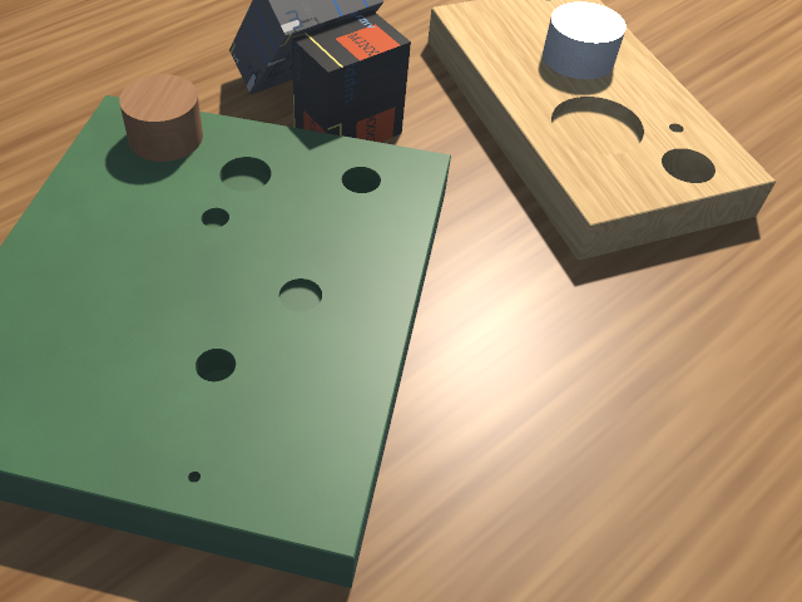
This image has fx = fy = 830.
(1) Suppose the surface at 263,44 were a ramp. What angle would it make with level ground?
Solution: 90°.
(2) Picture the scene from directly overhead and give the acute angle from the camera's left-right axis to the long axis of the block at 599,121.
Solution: 69°.
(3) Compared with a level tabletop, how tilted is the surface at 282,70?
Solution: 55°.
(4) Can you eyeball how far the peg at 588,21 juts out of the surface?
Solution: 0.02 metres.
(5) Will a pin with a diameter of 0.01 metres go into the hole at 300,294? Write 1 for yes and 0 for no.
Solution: 1
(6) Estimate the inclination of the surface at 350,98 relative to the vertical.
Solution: 0°.
